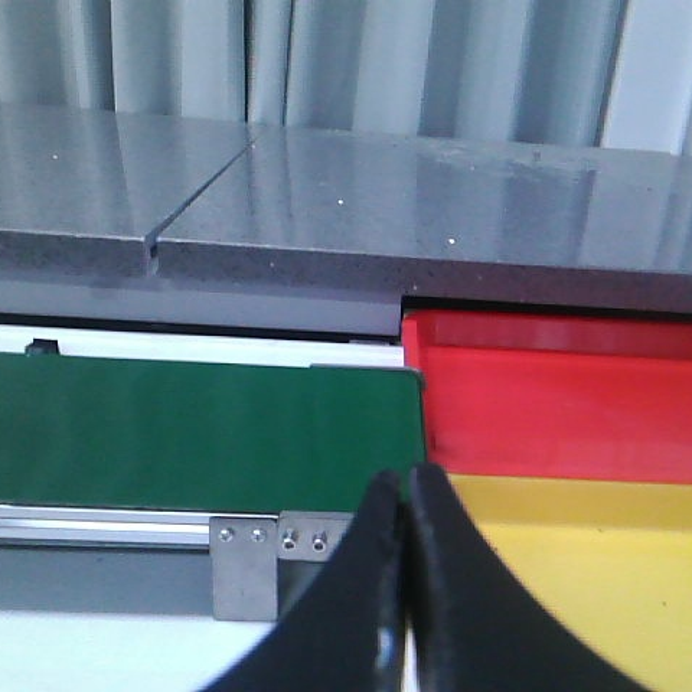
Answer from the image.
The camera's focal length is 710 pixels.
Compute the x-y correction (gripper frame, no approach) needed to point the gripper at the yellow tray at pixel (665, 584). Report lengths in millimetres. 149 to the right / 213 down
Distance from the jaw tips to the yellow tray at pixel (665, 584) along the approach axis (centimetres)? 24.0
